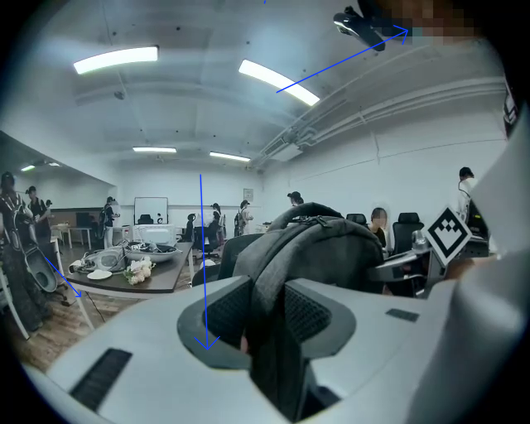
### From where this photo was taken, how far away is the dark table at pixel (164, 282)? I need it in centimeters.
54 centimeters.

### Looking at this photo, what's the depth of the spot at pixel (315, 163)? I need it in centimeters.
311 centimeters.

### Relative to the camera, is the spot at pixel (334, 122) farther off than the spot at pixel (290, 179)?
No.

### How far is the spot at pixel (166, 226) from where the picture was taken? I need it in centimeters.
123 centimeters.

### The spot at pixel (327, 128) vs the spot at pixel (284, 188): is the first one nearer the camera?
Yes.

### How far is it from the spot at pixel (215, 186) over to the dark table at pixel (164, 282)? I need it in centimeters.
472 centimeters.

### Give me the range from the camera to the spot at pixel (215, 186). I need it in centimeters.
480 centimeters.

